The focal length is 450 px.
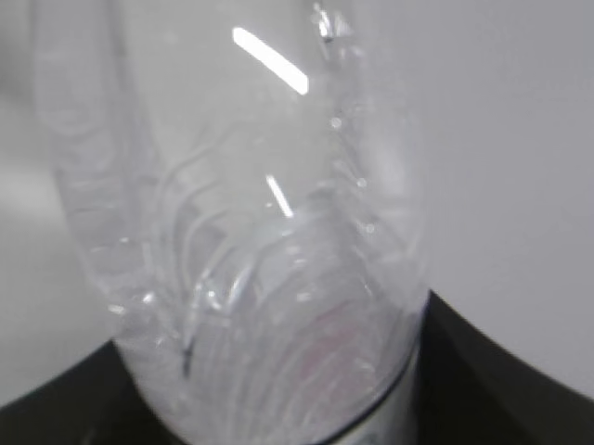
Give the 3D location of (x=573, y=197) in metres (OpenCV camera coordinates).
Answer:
(0.160, -0.004, 0.269)

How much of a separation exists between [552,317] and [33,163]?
29.4cm

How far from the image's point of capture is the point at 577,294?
0.863 feet

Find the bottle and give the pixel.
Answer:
(250, 250)

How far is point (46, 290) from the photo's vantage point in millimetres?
235

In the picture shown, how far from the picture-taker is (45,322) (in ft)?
0.772

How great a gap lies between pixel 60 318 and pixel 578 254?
0.951 feet

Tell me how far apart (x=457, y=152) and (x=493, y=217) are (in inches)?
1.88

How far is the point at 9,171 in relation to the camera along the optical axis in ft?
0.705

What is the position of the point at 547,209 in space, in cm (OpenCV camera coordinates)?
(14.8, 0.3, 27.5)

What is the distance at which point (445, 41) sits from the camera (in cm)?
31.0

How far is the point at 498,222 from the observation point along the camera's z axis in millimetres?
286

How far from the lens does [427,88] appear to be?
1.017 ft

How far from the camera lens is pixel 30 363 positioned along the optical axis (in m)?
0.228
